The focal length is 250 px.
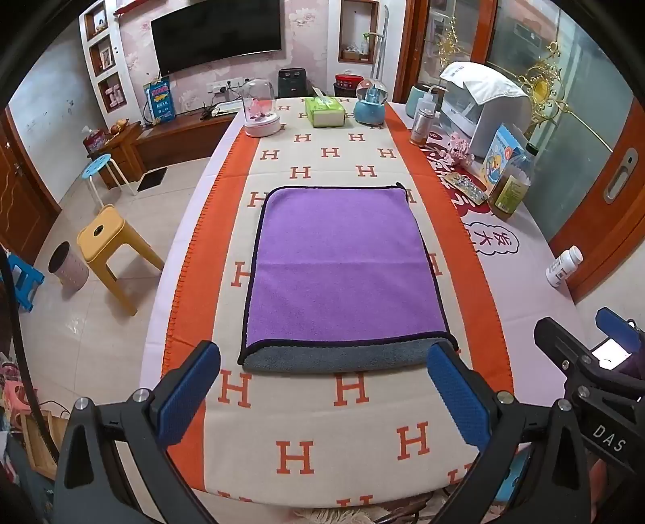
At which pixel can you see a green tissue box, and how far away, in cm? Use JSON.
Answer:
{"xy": [325, 111], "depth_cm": 60.4}

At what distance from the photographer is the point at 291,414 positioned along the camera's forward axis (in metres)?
0.272

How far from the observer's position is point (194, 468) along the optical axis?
218 millimetres

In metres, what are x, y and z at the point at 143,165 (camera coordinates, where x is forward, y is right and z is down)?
(1.744, -1.686, -1.029)

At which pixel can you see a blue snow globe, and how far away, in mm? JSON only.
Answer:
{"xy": [371, 103], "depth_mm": 614}

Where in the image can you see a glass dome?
(261, 109)

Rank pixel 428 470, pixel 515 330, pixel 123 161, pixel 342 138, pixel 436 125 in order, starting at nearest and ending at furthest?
pixel 428 470
pixel 515 330
pixel 342 138
pixel 436 125
pixel 123 161

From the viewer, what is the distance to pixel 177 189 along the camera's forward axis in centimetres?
164.0

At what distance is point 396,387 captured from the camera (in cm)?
29.1

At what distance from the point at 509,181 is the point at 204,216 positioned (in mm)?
652

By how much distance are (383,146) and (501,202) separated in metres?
0.344

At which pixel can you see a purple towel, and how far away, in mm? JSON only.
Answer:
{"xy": [339, 266], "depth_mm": 384}

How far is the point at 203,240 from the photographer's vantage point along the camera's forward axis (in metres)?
0.413

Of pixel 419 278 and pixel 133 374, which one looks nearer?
pixel 419 278

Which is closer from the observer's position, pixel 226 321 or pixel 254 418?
pixel 254 418

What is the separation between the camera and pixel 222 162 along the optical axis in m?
0.551

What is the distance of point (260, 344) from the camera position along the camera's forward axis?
29.2cm

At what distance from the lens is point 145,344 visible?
0.307 metres

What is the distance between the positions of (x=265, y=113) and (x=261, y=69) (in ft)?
5.260

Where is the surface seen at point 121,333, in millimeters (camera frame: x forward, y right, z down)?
(1030, -1124, 341)

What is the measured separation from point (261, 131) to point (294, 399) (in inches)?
25.88
